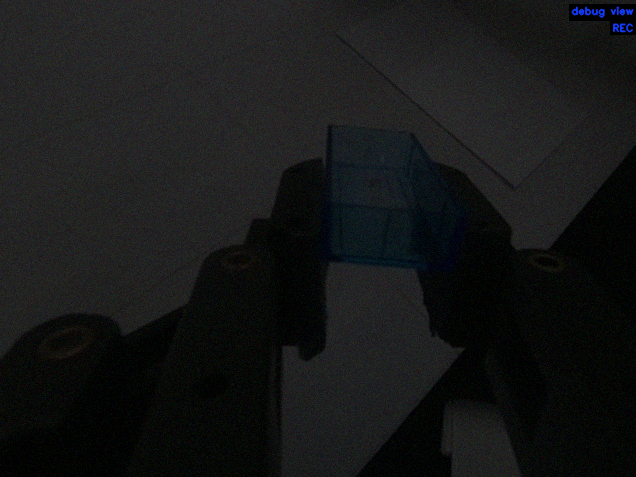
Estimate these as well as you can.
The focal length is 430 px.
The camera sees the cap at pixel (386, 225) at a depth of 91 mm.
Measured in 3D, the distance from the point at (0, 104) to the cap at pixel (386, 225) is 207 mm.
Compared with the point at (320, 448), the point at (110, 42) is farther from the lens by 74 mm.
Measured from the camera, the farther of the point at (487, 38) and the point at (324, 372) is the point at (487, 38).
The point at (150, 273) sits 182 mm from the camera.
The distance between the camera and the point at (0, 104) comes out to 206 mm.
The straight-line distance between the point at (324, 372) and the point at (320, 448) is 28 mm.
